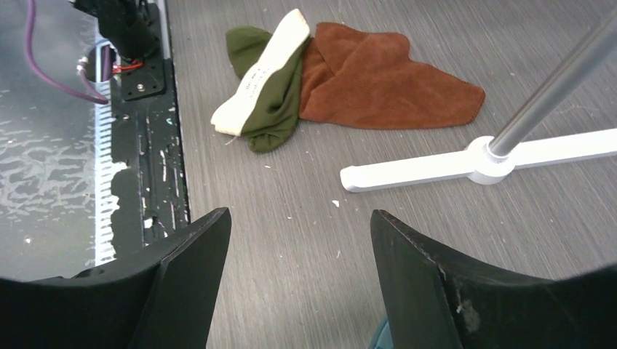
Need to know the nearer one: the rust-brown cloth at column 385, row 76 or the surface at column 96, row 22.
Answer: The rust-brown cloth at column 385, row 76.
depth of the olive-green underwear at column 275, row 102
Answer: 41.1 centimetres.
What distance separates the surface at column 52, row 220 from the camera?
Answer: 43.0 centimetres.
